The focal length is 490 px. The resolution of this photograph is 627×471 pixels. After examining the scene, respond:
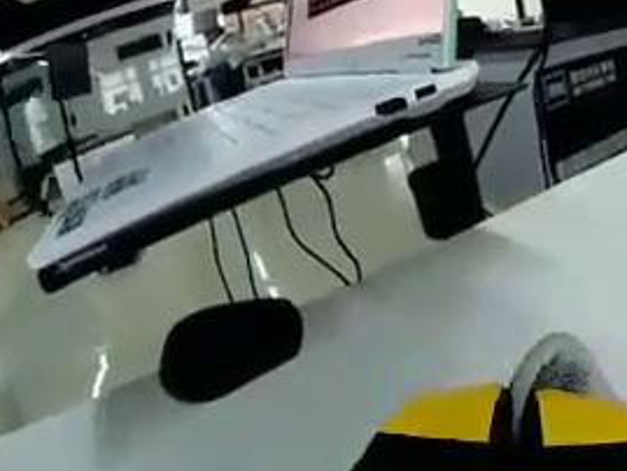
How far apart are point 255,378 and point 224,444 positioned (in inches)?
2.13

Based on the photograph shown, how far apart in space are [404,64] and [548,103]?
1.758 meters

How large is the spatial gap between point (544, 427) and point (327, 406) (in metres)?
0.169

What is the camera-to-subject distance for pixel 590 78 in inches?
69.63

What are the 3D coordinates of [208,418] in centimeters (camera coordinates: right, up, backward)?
(-6.6, -10.2, -26.3)

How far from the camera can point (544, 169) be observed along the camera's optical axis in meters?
1.850

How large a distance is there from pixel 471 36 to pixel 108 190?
2.441 meters

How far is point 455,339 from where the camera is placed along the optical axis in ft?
0.841

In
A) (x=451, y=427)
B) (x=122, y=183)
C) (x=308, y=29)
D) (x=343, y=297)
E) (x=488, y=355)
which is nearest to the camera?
(x=451, y=427)

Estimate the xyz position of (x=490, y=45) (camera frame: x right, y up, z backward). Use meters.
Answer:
(0.774, 0.866, -1.998)

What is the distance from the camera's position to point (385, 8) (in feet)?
1.003

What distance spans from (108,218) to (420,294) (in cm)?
19.6

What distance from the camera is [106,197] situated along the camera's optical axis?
261mm

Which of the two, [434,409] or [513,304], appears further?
[513,304]

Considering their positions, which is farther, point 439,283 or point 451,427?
point 439,283

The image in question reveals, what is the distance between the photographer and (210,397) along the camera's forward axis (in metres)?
0.279

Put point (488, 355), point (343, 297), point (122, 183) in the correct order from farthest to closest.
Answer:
point (343, 297)
point (122, 183)
point (488, 355)

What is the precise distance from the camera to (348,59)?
37.4cm

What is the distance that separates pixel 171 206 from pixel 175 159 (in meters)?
0.076

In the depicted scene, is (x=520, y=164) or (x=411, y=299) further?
(x=520, y=164)

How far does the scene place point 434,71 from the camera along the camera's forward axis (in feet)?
0.849

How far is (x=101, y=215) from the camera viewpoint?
0.738 ft

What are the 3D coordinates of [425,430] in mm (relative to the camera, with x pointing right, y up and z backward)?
(19, -39, -90)
